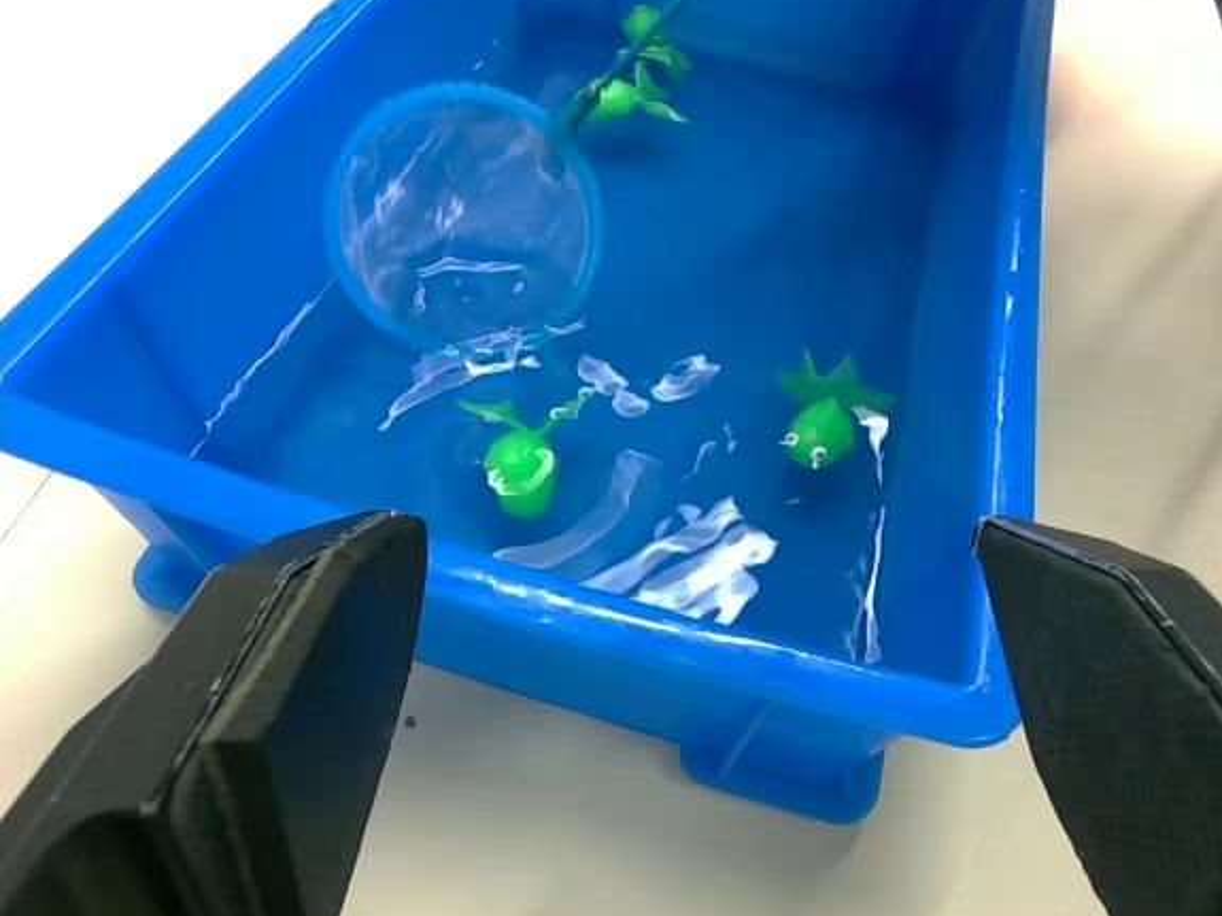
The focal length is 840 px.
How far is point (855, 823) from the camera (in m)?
0.191
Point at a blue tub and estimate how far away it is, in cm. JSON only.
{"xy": [162, 341], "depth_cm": 17.7}
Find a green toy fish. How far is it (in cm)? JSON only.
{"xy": [823, 430], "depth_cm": 22.3}
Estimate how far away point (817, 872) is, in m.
0.185
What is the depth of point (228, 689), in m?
0.060
